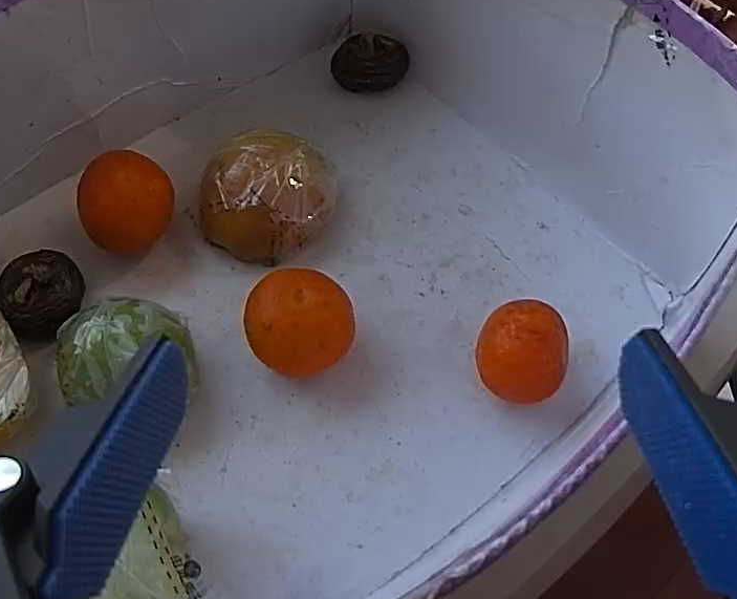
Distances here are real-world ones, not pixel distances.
<question>Pixel (214, 58) to pixel (320, 330), how far?</question>
<answer>0.164 metres.</answer>
<question>Let me know whether pixel (402, 414) is farther from the camera than 0.19 metres.</question>
<answer>Yes.</answer>
<question>camera to pixel (480, 23) distance pls</question>
<answer>0.276 metres.</answer>
<question>Say the depth of pixel (320, 330).</question>
<answer>0.228 metres.</answer>
<question>Nearer to camera: pixel (214, 58), or pixel (16, 289)?</question>
<answer>Pixel (16, 289).</answer>
<question>Can you tell how far pixel (488, 144) is from the camera?</question>
<answer>0.307 metres.</answer>
